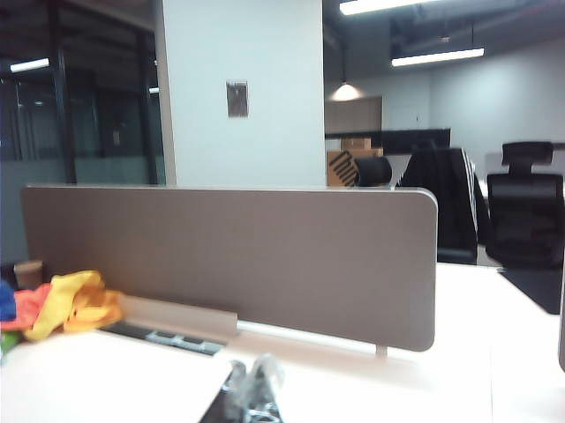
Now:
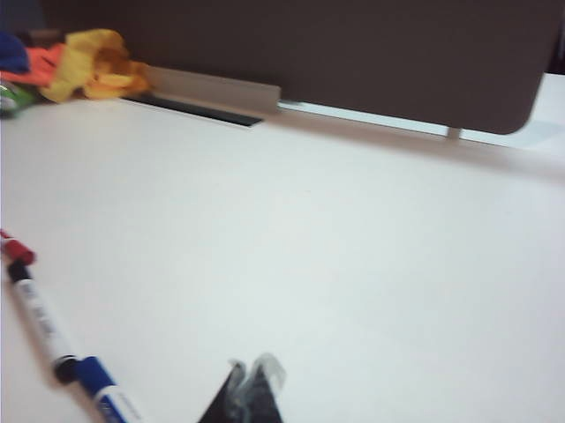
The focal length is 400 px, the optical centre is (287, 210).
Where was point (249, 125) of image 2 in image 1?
[212, 354]
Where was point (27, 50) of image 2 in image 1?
[15, 295]
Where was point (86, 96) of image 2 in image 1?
[64, 330]
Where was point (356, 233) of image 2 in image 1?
out of view
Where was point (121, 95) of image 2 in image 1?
[96, 327]
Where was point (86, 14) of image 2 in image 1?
[69, 254]
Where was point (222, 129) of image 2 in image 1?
[188, 363]
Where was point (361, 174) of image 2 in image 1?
[307, 408]
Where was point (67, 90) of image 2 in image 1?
[48, 329]
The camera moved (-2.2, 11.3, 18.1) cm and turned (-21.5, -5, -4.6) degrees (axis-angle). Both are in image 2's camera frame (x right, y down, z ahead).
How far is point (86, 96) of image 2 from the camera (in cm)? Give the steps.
Same point in image 1: (64, 330)
Lens distortion: small
Without the rotation = (64, 330) rotated by (21.5, 5, 4.6) degrees = (112, 159)
Disparity in y = 159 − 96 = 63 px
Pixels from centre = 159 − 210 = -51 px
Depth = (focal length × move down − pixels from centre × move ahead) / disparity = (400 × 11.3 − (-51) × 18.1) / 63 = (4520 − (-923.1)) / 63 = 5443.1 / 63 = 86.4 cm
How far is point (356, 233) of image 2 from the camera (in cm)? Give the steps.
Same point in image 1: out of view, so can't triangulate
Depth ≈ 41.8 cm
